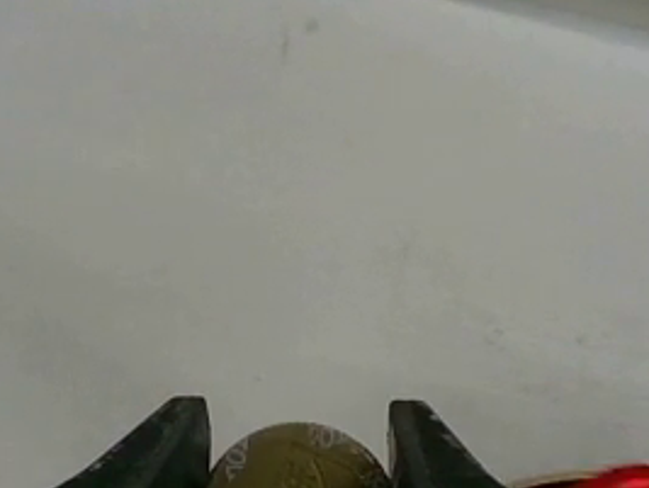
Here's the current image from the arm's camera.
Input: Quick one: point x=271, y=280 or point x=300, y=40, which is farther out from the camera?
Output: point x=300, y=40
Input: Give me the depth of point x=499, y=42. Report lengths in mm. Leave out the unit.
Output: 535
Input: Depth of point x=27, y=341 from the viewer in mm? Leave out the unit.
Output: 401
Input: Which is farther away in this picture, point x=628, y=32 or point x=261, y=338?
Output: point x=628, y=32
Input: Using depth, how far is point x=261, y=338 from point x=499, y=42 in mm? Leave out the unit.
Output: 231
